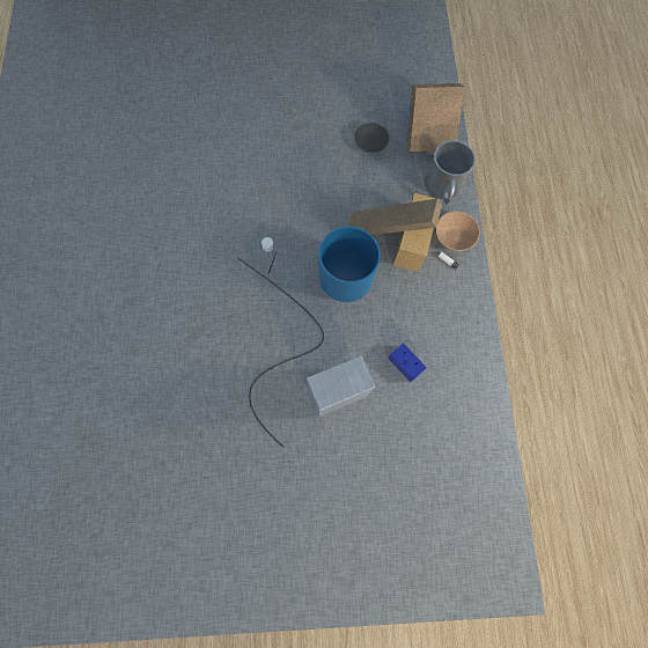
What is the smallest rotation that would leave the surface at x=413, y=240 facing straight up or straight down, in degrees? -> 0
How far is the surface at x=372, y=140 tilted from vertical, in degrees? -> 89
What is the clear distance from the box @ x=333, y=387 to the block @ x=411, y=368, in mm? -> 77
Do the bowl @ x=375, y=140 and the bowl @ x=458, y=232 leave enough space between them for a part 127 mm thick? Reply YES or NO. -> YES
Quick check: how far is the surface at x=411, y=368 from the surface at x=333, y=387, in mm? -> 213
